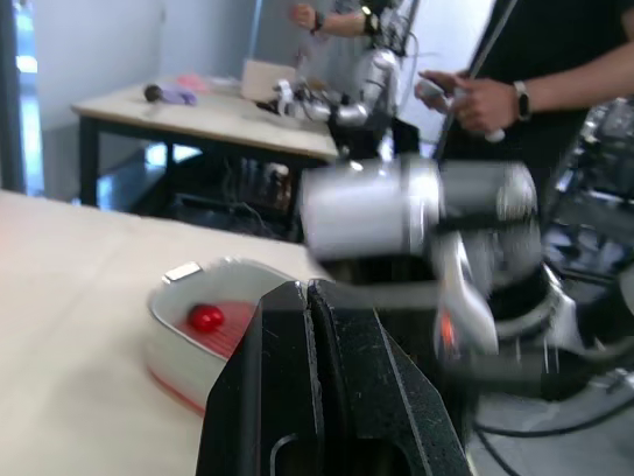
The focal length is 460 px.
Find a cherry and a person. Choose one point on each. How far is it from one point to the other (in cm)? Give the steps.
Cherry: pixel (203, 319), depth ≈ 42.2 cm
Person: pixel (542, 75), depth ≈ 90.8 cm
Difference in the image plane ≈ 75.0 cm
Depth difference = 90.8 - 42.2 = 48.6 cm
Straight-line distance = √(difference in the image plane² + depth difference²) = √(75.0² + 48.6²) = 89.4 cm
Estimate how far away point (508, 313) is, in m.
0.309
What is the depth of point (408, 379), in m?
0.066
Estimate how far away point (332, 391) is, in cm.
6.4
